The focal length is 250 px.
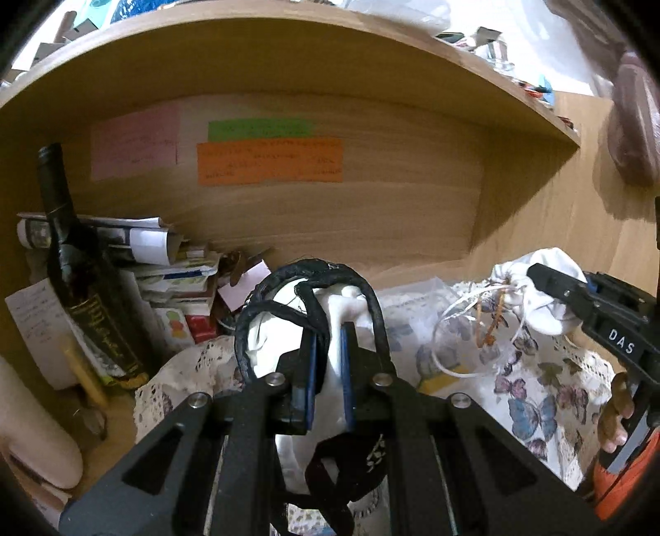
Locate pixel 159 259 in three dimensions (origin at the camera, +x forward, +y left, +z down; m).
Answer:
(0.213, 0.170, -0.006)

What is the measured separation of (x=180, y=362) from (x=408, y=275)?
1.382 ft

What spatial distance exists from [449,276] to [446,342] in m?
0.240

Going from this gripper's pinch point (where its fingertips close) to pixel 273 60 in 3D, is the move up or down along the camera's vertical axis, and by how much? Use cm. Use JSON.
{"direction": "up", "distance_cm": 20.2}

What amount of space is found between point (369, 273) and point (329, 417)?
0.365m

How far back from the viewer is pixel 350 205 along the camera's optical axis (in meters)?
0.383

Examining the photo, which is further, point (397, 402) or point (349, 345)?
point (349, 345)

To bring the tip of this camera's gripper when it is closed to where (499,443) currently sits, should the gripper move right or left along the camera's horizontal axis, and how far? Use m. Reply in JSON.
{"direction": "right", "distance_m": 0.047}

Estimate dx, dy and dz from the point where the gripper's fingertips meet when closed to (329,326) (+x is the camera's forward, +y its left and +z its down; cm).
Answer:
(-1.0, 0.0, -0.6)

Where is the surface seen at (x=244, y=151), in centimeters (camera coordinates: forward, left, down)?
(29.7, 11.2, -15.1)

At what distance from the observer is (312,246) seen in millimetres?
393

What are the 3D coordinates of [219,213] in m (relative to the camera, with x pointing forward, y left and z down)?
(0.323, 0.153, -0.073)

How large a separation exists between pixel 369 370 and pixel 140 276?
0.251 metres

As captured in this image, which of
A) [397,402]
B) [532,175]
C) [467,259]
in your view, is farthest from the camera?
[467,259]

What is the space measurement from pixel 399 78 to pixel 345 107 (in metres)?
0.135

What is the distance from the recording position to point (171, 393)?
0.208 meters

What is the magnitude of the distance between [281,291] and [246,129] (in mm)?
253

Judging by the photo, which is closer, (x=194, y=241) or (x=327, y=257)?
(x=194, y=241)

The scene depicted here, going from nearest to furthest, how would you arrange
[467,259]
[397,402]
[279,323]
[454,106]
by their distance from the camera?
1. [397,402]
2. [279,323]
3. [454,106]
4. [467,259]

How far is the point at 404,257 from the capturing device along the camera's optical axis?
0.464m

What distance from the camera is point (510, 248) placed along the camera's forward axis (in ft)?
1.300

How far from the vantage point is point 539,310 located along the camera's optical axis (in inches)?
4.76

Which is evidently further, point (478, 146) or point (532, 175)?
point (478, 146)

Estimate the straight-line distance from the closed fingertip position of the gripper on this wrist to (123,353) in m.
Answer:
0.199

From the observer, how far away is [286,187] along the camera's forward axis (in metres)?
0.339

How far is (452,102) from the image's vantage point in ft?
0.783

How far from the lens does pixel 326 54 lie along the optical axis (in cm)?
14.1
